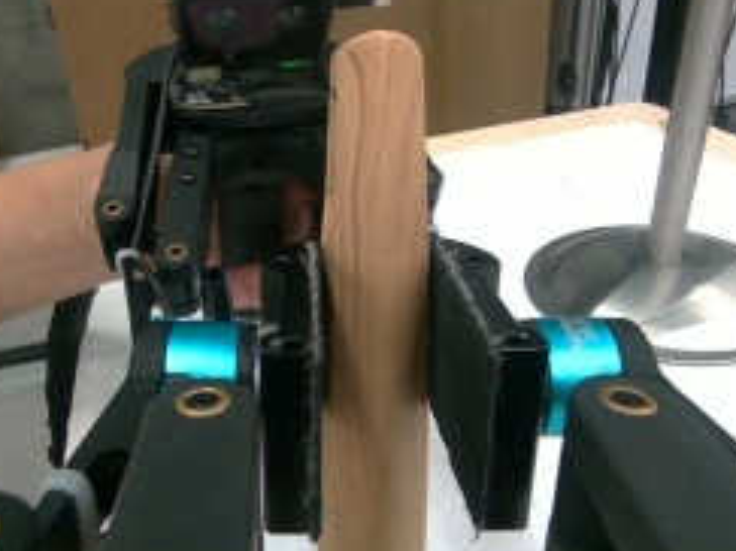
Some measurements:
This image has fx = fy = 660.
- From this vantage point, how far off is the surface at (692, 355), in centimeters?
= 34.4
- What's the distance from my viewpoint to the surface at (679, 340), in centimeters?
= 35.3
- Let me know the depth of the surface at (113, 322). [centimeters]
= 40.3
- which is deeper the surface at (713, 161) or the surface at (219, 198)
= surface at (713, 161)
- What distance separates the surface at (401, 361) from the camera, in centimeters?
= 9.7
